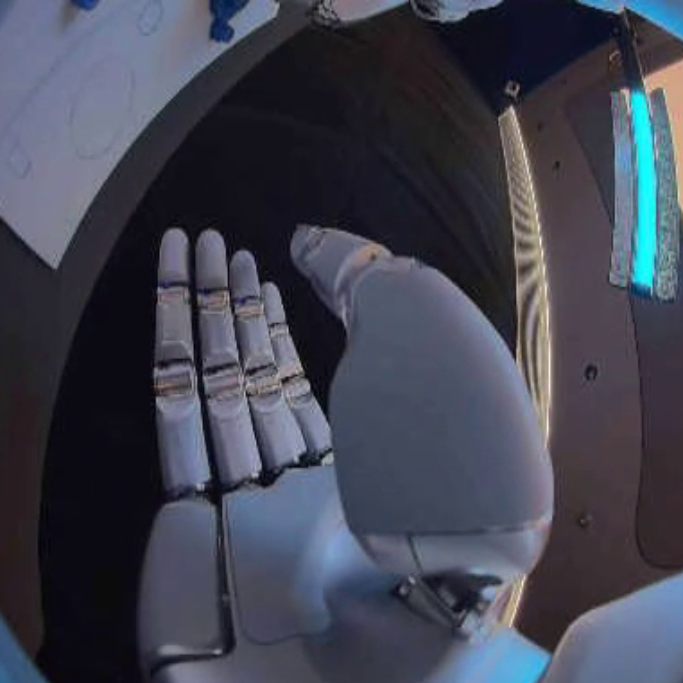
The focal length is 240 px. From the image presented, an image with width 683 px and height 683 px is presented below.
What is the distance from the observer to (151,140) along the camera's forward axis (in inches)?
6.43

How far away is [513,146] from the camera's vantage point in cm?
188.6

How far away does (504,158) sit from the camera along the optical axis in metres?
1.98

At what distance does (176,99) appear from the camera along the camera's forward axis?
0.16 m
